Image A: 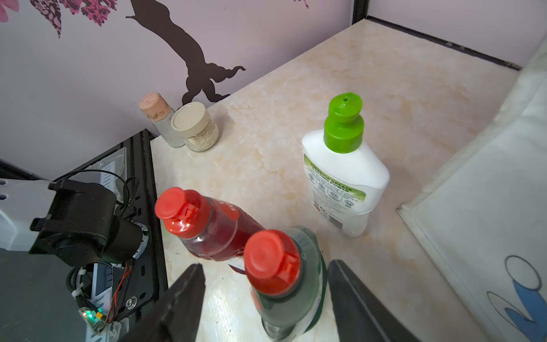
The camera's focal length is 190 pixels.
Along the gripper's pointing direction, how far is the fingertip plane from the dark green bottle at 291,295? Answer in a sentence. Moving straight along its axis, the tool tip reaches the level of the dark green bottle at 291,295 after 0.5cm.
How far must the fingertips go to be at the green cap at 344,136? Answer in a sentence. The separation between the fingertips and the green cap at 344,136 measures 10.7cm.
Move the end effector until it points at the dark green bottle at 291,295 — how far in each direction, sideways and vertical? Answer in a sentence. The horizontal and vertical correction to target the dark green bottle at 291,295 is 1.4cm right and 2.5cm down.
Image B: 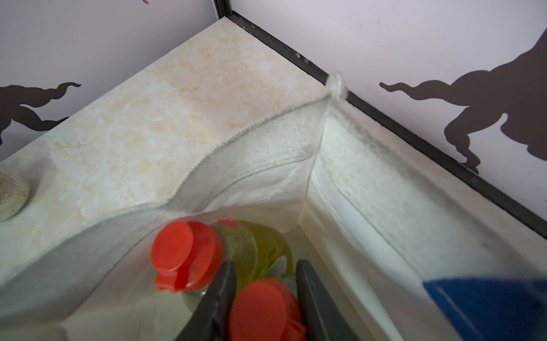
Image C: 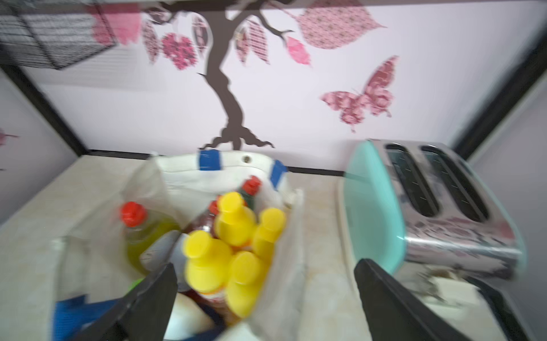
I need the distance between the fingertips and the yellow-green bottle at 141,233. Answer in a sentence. The straight-line distance between the gripper tips and the yellow-green bottle at 141,233 is 28.7cm.
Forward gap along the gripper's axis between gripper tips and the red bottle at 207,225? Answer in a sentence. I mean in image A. Counting only the direction the gripper points, the red bottle at 207,225 is ahead of the jaw tips by 4.1cm.
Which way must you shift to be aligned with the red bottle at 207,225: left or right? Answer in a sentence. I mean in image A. Compared with the jaws, the red bottle at 207,225 is off to the left.
